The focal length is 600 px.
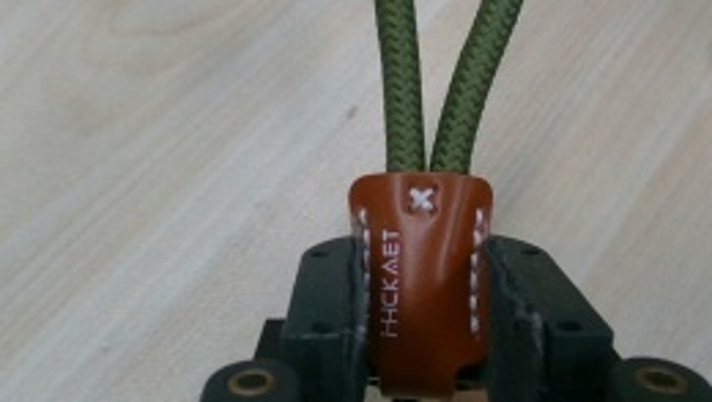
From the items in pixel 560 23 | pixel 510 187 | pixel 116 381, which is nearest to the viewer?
pixel 116 381

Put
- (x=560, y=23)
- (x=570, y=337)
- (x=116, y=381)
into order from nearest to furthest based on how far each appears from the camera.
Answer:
1. (x=570, y=337)
2. (x=116, y=381)
3. (x=560, y=23)

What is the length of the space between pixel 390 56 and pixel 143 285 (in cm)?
9.5

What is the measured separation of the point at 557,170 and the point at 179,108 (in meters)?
0.109

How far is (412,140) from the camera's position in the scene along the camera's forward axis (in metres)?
0.092

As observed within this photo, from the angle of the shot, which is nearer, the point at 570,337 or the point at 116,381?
the point at 570,337

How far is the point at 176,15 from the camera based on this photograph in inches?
7.21

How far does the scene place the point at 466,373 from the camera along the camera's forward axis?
0.090 m

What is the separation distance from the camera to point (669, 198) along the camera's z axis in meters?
0.167

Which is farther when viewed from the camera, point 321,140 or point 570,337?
point 321,140

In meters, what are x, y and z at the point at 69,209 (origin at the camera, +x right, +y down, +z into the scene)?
(-0.076, 0.002, 0.159)

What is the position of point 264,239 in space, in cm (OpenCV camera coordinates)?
(-2.4, 1.0, 15.8)

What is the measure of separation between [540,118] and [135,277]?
0.121 metres

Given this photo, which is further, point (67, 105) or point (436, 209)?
point (67, 105)

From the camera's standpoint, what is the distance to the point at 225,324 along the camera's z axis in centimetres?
14.9

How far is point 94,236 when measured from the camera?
15.7 cm

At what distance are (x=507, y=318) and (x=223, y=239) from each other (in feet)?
0.315

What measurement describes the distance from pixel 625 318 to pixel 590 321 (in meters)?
0.095

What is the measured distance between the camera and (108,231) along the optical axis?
158mm

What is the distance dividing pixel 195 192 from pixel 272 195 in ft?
0.068

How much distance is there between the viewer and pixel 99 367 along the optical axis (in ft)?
0.474

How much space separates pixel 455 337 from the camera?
8.7cm

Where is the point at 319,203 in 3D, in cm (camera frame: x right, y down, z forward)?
(-1.0, 0.1, 16.2)
